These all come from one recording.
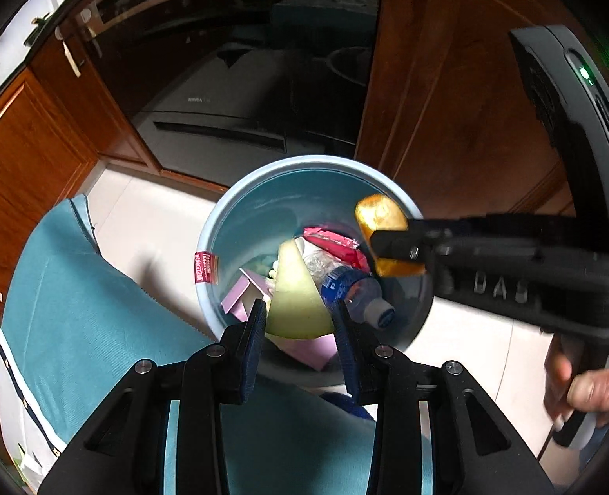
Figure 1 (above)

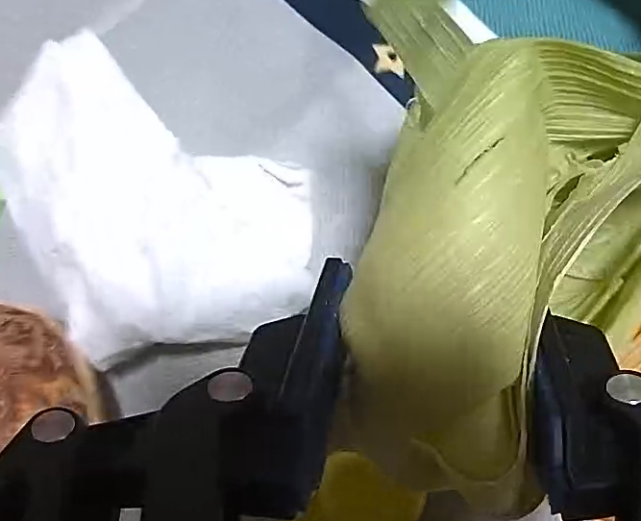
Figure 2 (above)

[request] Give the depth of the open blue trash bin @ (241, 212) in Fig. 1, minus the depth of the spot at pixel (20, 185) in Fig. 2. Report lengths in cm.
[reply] 8.3 cm
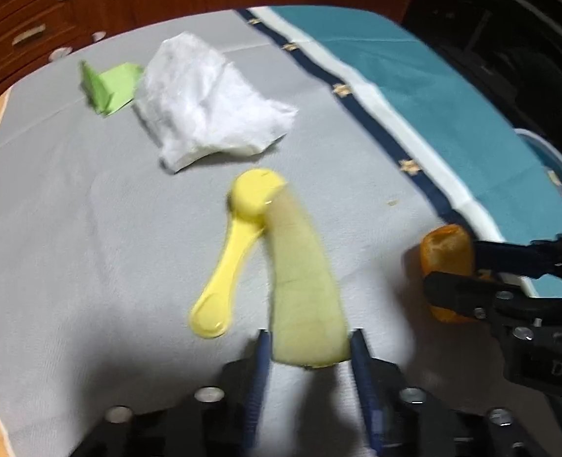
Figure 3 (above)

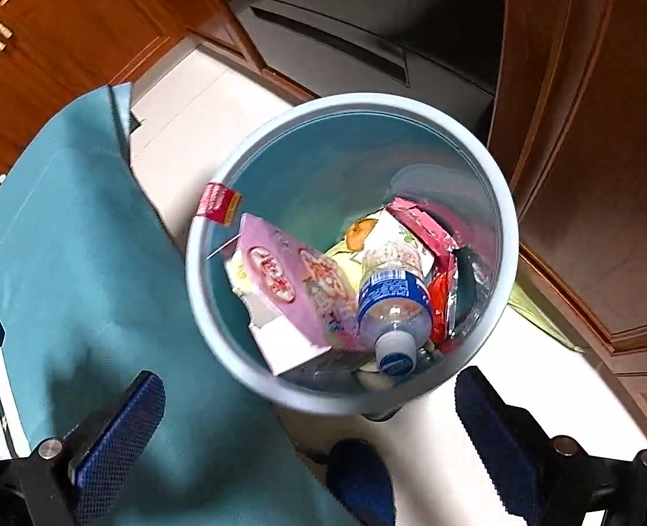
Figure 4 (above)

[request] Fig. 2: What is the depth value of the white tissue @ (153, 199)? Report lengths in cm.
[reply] 16.7 cm
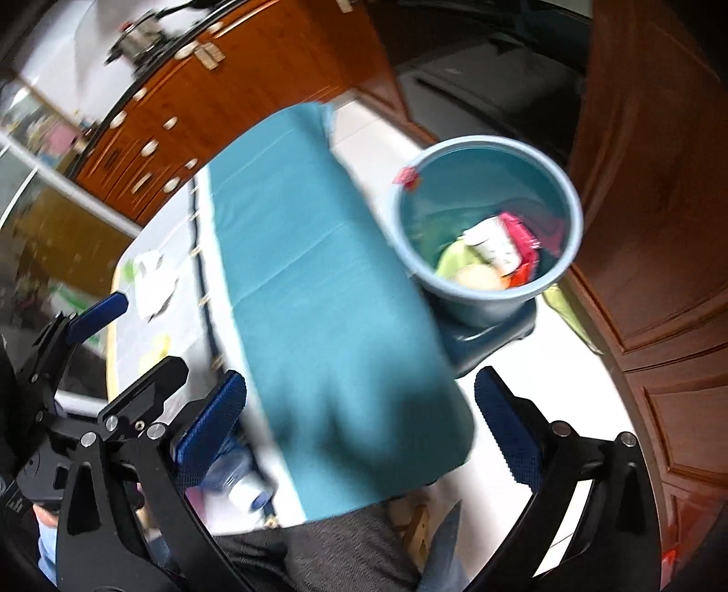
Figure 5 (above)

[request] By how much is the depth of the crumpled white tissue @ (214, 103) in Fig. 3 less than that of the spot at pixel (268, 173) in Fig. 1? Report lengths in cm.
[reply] 8.5 cm
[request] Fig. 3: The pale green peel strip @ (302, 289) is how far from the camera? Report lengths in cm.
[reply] 13.2 cm
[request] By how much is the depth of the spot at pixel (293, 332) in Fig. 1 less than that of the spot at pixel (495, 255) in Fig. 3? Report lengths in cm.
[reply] 2.8 cm
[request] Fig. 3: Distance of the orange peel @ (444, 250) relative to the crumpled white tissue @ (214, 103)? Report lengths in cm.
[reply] 15.3 cm
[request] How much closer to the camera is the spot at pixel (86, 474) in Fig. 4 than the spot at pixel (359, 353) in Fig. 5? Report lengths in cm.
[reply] 17.0 cm
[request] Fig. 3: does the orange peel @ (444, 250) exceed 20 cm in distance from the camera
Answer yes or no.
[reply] no
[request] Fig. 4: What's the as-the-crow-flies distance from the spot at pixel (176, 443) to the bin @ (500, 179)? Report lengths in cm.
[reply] 25.1 cm
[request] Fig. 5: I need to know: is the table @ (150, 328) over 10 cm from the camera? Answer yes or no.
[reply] yes
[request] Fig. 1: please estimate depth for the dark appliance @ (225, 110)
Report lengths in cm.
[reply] 35.6 cm
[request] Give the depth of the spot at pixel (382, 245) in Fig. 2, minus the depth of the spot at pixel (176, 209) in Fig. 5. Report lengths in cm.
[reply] -34.7 cm
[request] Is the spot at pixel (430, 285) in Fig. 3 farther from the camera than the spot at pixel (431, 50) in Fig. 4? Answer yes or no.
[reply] no
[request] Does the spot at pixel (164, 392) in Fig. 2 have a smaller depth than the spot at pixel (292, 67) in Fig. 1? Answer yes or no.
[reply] yes
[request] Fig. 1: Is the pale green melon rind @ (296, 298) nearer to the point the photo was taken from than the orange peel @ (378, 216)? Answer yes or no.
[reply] yes
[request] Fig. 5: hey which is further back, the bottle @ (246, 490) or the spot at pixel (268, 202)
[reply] the spot at pixel (268, 202)
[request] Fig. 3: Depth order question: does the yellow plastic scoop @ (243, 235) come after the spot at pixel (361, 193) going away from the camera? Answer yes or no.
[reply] no
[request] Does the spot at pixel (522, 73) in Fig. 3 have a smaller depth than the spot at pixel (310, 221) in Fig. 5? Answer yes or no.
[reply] no
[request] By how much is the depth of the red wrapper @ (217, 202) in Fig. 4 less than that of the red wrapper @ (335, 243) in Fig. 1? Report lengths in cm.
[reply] 10.3 cm
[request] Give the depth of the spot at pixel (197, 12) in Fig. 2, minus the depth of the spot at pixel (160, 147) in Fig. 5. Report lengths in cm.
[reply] -63.3 cm
